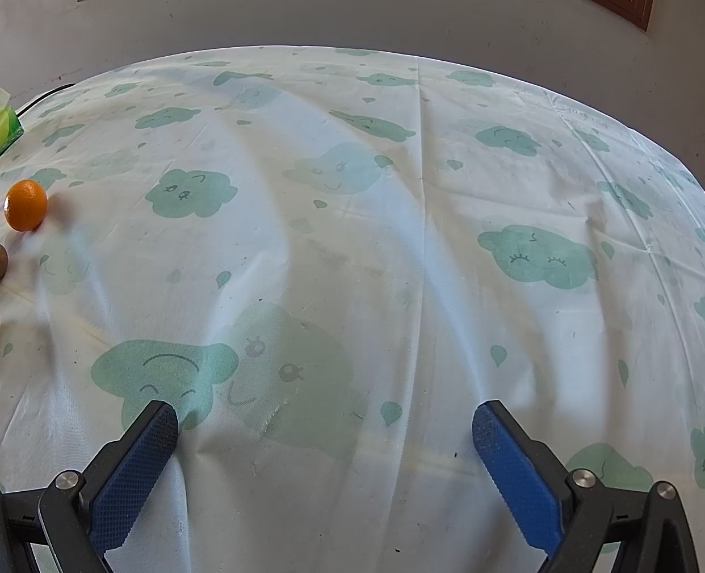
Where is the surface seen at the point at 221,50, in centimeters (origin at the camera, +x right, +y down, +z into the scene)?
(-18.9, -36.1, 41.4)

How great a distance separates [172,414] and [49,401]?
66mm

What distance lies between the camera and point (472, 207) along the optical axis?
187 millimetres

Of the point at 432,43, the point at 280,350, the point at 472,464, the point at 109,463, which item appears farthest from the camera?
the point at 432,43

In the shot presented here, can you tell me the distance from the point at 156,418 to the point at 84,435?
44 mm

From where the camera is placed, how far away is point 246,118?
24.4 cm

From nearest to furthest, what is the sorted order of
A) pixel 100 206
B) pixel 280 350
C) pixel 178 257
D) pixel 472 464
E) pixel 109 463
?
pixel 109 463 < pixel 472 464 < pixel 280 350 < pixel 178 257 < pixel 100 206

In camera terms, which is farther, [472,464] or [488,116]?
[488,116]

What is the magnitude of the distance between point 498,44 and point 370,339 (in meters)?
0.830

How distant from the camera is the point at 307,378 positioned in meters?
0.117

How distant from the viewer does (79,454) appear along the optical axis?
0.088m

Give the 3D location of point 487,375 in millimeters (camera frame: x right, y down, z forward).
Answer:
(51, 32, 121)

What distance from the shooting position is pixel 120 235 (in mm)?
159

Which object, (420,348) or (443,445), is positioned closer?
(443,445)

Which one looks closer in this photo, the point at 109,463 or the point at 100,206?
the point at 109,463

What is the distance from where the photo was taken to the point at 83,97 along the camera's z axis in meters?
0.346

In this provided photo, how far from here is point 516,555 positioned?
80mm

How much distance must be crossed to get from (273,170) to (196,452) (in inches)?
6.20

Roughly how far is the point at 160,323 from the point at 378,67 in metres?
0.375

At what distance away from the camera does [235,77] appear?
0.317 m

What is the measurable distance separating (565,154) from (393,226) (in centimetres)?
21.6

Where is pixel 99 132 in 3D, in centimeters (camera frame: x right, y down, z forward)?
(-24.4, -15.7, 25.2)

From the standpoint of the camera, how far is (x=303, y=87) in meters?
0.298
